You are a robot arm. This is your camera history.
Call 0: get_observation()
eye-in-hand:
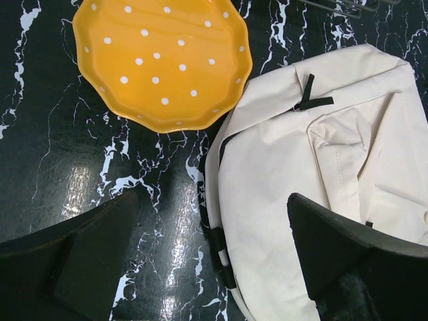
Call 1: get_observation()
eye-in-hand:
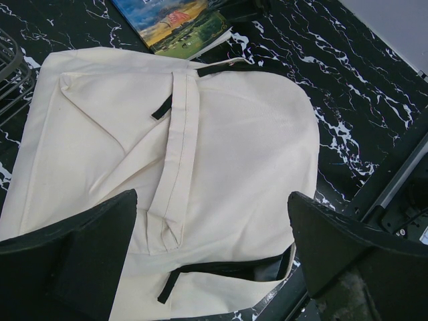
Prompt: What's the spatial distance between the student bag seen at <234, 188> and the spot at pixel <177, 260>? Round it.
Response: 0.11 m

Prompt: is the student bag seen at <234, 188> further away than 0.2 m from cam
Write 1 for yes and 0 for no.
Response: 1

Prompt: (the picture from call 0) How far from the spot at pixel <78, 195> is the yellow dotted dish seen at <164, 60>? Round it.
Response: 0.18 m

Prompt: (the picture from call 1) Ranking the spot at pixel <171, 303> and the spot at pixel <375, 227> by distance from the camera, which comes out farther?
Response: The spot at pixel <375, 227>

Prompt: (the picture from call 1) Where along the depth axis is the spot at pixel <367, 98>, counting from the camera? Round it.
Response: 0.51 m

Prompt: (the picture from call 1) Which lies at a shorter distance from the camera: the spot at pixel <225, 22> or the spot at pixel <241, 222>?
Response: The spot at pixel <241, 222>

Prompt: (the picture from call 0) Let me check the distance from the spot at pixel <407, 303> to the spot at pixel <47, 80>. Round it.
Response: 0.33 m

